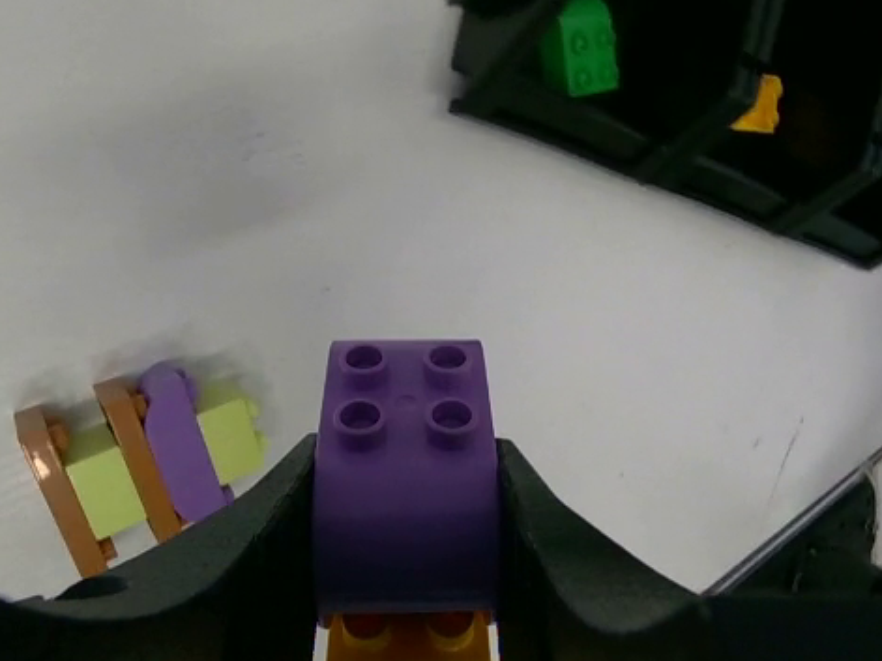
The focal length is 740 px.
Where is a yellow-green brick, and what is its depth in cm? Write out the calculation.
Position in the image: (96, 467)
Endpoints: (80, 431), (123, 529)
Size in the image = sqrt((123 - 80)^2 + (529 - 431)^2) = 107 px
True size: about 4.1 cm
Distance from the camera = focal length * true size / size in the image = 740 * 4.1 / 107 = 28.4 cm
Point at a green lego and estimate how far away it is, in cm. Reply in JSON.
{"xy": [579, 42], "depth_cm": 34.9}
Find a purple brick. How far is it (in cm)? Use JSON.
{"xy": [403, 519], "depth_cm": 12.0}
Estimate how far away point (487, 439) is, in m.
0.133
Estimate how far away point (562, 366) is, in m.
0.418
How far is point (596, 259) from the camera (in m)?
0.415
